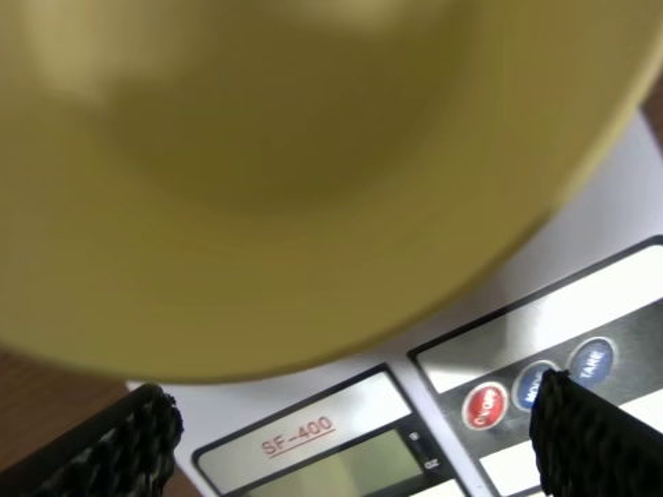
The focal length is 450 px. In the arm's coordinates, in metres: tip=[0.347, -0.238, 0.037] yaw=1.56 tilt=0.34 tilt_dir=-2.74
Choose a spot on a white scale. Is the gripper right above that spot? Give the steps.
White scale: at (398, 421)
Where the gripper would land: (364, 366)
Error right in the picture ≈ 0.009 m
Error up in the picture ≈ -0.017 m
Picture right, in the arm's axes = (cos(yaw), sin(yaw)) = (cos(1.56), sin(1.56)) = (0.011, 1.000)
Picture up, in the arm's axes = (-sin(yaw), cos(yaw)) = (-1.000, 0.011)
Move = error right × picture right + error up × picture up = 0.009 × (0.011, 1.000) + (-0.017) × (-1.000, 0.011) = (0.017, 0.009) m
Goal = tip + move = (0.347, -0.238) + (0.017, 0.009) = (0.364, -0.229) m
Length of the move = √(0.017² + 0.009²) = 0.019 m
Lined up (within 0.02 m)? 0.019 < 0.02, so yes
